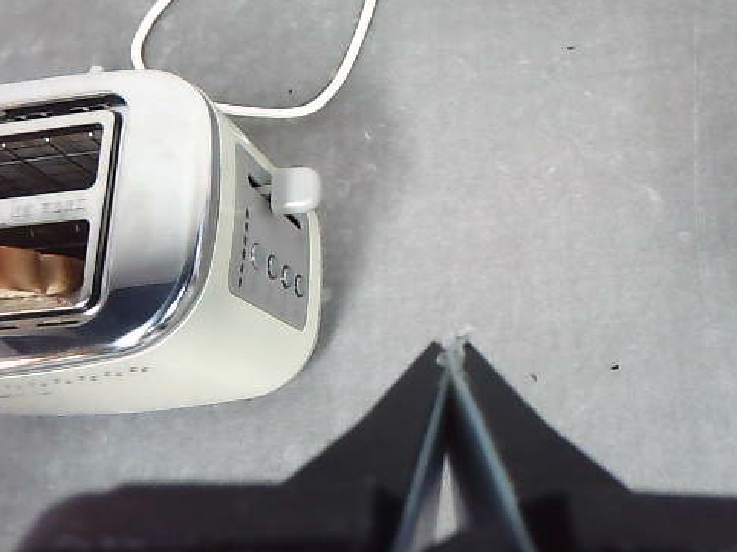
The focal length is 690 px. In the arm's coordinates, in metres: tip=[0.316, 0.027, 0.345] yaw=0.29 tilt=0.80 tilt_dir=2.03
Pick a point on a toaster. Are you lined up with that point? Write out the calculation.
Toaster: pixel (115, 240)
Spot straight below the gripper: (542, 473)
Error right in the picture: about -0.188 m
Error up in the picture: about 0.091 m
Picture right, in the arm's axes = (cos(yaw), sin(yaw)) = (cos(0.29), sin(0.29)) = (0.958, 0.286)
Picture up, in the arm's axes = (-sin(yaw), cos(yaw)) = (-0.286, 0.958)
Move = error right * picture right + error up * picture up = -0.188 * (0.958, 0.286) + 0.091 * (-0.286, 0.958) = (-0.206, 0.033) m
Target = tip + move = (0.316, 0.027) + (-0.206, 0.033) = (0.110, 0.060) m
Distance to move = sqrt((-0.206)^2 + 0.033^2) = 0.209 m
Lined up (within 0.02 m)? 0.209 >= 0.02, so no
